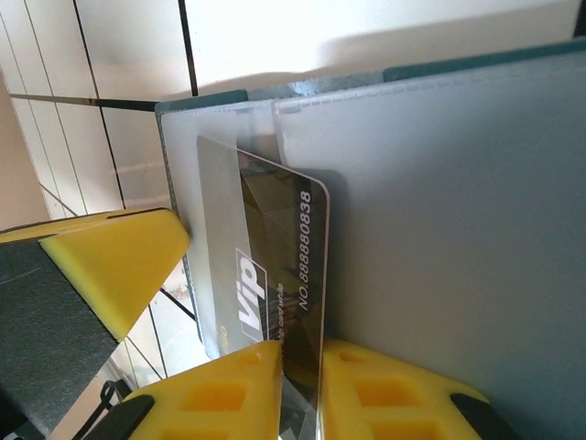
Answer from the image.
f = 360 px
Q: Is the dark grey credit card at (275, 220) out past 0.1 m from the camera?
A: no
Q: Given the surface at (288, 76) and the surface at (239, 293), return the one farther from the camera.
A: surface at (239, 293)
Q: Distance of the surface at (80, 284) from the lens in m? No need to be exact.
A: 0.10
